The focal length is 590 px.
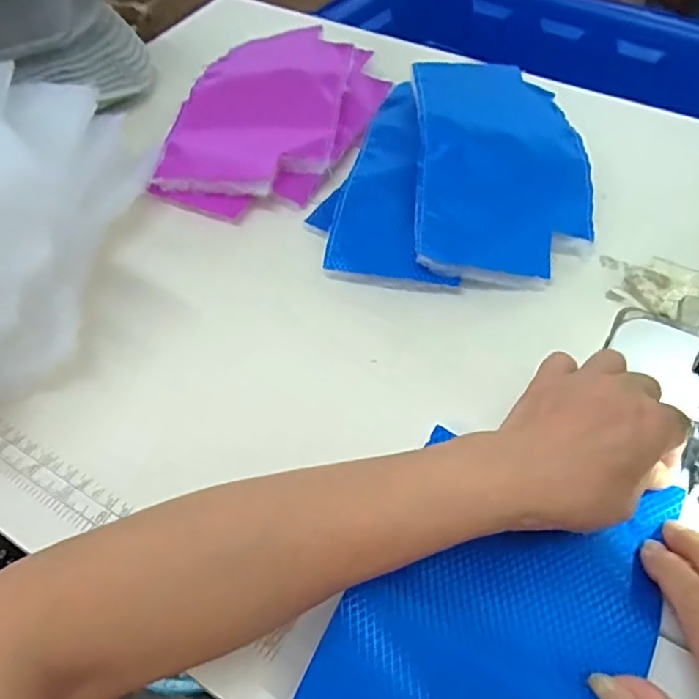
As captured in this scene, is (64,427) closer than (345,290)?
Yes

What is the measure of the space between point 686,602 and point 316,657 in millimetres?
156

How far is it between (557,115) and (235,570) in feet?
1.351

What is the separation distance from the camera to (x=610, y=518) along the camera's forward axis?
25.5cm

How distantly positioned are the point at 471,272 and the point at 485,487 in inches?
6.88

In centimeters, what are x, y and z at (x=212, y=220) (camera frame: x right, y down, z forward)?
(-9.8, -9.2, 41.9)

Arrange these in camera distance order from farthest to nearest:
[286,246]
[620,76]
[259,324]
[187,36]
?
[620,76]
[187,36]
[286,246]
[259,324]

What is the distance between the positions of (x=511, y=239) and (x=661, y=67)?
2.369ft

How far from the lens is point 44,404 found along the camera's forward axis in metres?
0.336

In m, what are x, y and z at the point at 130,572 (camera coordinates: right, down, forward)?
(-0.074, 0.076, 0.199)

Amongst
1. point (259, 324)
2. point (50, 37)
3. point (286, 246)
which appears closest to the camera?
point (259, 324)

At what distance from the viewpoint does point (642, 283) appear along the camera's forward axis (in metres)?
0.377

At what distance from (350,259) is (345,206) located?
0.042 m

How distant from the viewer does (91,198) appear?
14.69 inches

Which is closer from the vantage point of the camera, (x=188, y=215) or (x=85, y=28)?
(x=188, y=215)

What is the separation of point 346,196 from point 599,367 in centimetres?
20.4

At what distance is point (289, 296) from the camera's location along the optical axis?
1.243 feet

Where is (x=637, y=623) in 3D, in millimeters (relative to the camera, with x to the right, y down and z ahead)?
(126, 120, 257)

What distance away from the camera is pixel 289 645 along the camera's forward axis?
0.262m

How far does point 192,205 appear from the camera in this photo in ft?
1.383

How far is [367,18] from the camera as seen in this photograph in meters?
0.979

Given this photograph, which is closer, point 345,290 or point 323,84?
point 345,290

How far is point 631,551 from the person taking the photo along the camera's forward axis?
278 millimetres
